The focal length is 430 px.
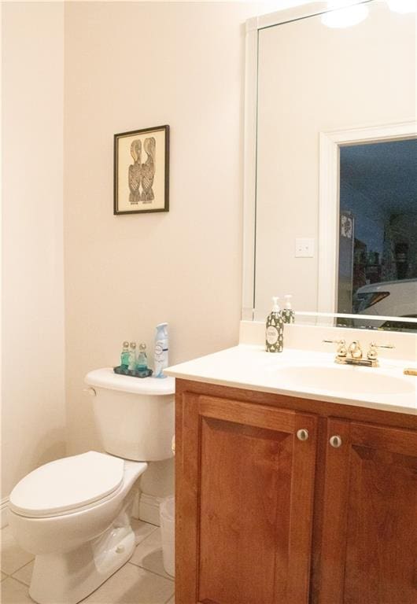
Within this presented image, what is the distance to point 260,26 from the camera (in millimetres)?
1590

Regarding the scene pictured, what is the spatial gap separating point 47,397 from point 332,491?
1.52 metres

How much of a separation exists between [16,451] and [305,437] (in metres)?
1.47

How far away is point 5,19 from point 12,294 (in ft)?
3.83

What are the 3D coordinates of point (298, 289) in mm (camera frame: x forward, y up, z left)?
(1591, 46, -337)

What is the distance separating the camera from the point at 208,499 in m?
1.19

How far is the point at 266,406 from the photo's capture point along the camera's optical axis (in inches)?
42.8

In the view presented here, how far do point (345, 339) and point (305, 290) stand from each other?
0.23 meters

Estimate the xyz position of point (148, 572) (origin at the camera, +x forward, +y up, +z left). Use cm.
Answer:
(162, -103, 23)

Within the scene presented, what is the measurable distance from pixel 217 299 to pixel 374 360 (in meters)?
0.65

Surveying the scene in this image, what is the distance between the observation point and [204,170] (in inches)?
67.9

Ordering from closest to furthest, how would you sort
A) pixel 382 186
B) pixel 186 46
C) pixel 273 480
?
pixel 273 480
pixel 382 186
pixel 186 46

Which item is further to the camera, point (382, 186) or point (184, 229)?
point (184, 229)

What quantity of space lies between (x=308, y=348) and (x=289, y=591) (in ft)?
2.46

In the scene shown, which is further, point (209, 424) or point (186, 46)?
point (186, 46)

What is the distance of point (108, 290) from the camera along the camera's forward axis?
1999mm

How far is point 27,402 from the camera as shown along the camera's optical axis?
199 centimetres

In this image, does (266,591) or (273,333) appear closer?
(266,591)

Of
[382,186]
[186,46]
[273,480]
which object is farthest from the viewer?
[186,46]

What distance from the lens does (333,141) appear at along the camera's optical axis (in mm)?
1513

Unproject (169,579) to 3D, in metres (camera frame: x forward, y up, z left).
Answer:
(1.59, -1.04, 0.15)

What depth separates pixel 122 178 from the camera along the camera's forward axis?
193cm

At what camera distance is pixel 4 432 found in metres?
1.88
